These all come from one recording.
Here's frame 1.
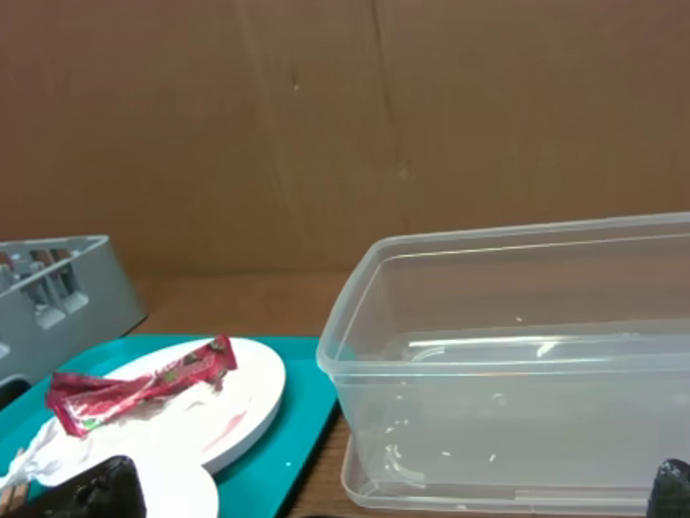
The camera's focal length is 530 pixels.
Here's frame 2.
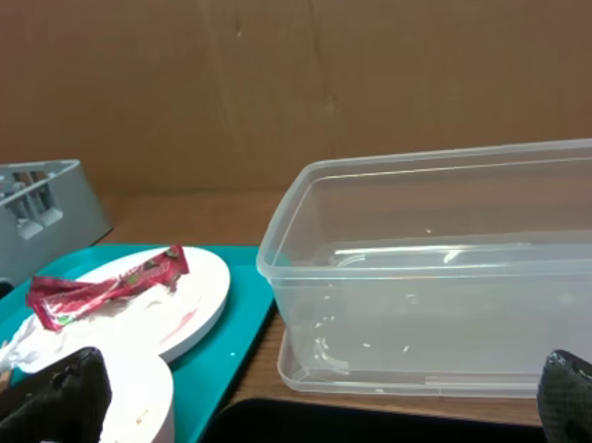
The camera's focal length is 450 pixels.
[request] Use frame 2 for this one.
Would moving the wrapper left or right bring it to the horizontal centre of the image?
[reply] Right.
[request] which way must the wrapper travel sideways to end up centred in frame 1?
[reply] Right.
